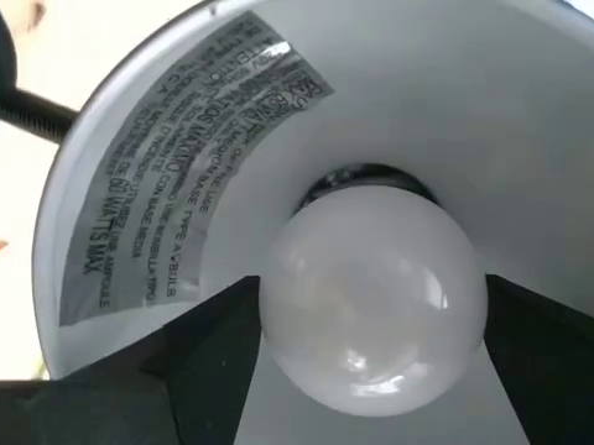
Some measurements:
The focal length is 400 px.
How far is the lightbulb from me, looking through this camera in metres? 0.089 meters from the camera.
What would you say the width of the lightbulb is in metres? 0.053 meters, roughly.
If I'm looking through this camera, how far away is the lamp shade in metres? Estimated at 0.088 meters.
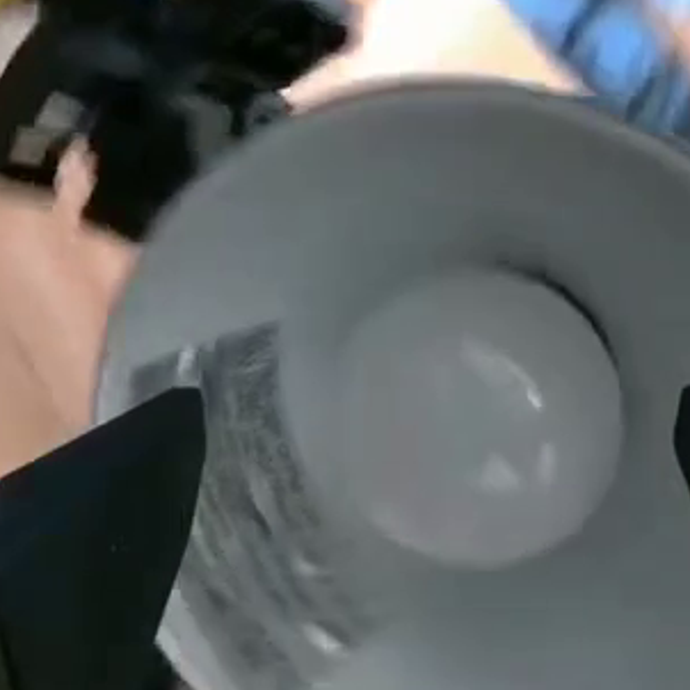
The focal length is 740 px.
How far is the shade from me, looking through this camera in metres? 0.160 meters from the camera.
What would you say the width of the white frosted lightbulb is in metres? 0.068 meters, roughly.
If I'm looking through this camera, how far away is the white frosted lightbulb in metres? Estimated at 0.178 meters.
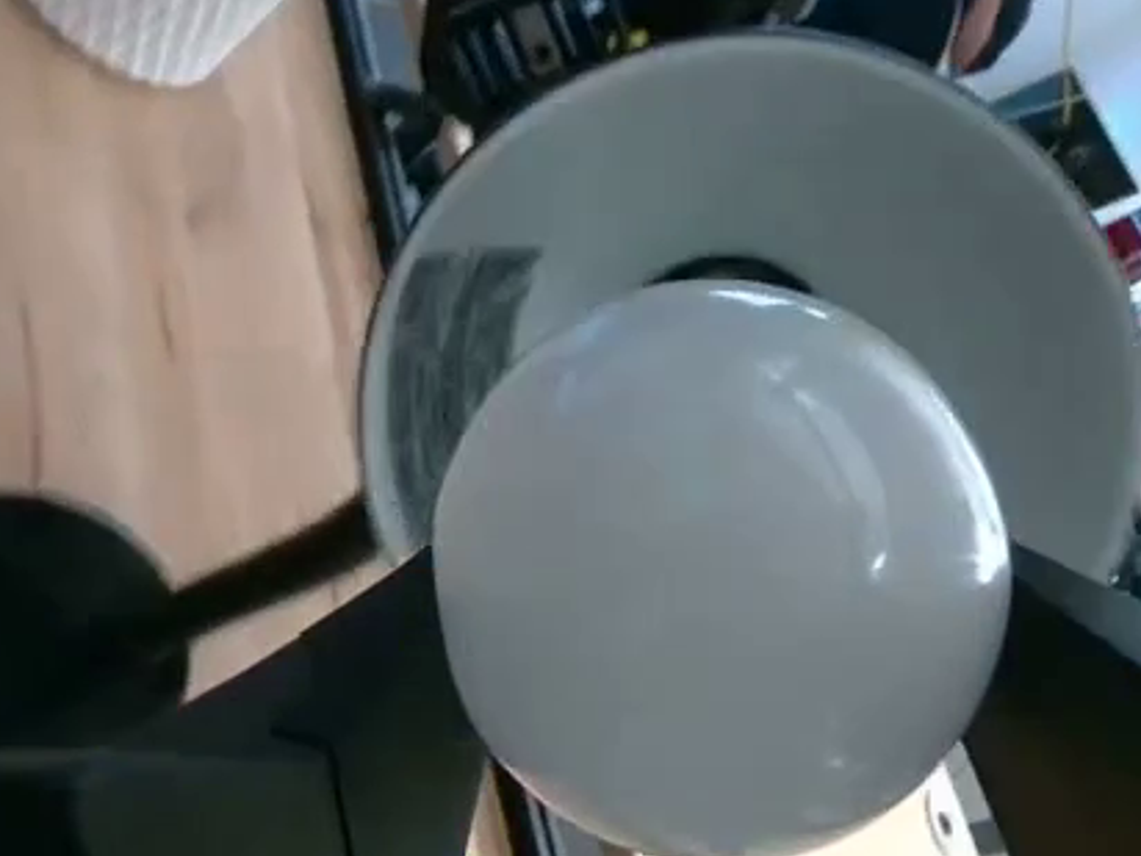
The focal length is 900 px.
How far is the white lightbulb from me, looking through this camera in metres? 0.075 meters from the camera.
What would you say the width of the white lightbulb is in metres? 0.051 meters, roughly.
